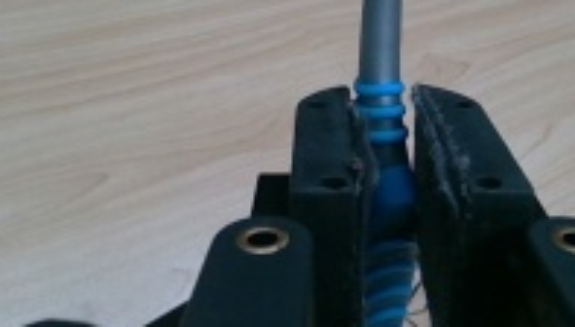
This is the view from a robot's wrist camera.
Guess how far the point at 477,68 is from the lens. In inches, please. Reply in plain English.
Along the camera's viewing axis, the point at 477,68 is 15.6 in out.
How far away from the viewer does the point at 1,30 sit? In inches, please. Reply in plain English.
Judging by eye, the point at 1,30 is 14.0 in from the camera.
How long would a straight line from the point at 340,272 to the point at 13,170 be? In inches, please. Reply in plain English.
The point at 13,170 lies at a distance from the point at 340,272 of about 10.4 in.
distance from camera to the point at 421,71? In inches, please. Reply in plain English.
Judging by eye, the point at 421,71 is 15.2 in from the camera.
How far off is the point at 197,129 from whoever took this picture? In inches, please. Reply in plain English.
In camera coordinates, the point at 197,129 has a depth of 13.3 in.
Which one is closer to the lens, the point at 340,272 or the point at 13,170, in this image? Reply in plain English.
Between the point at 340,272 and the point at 13,170, the lens is nearest to the point at 340,272.
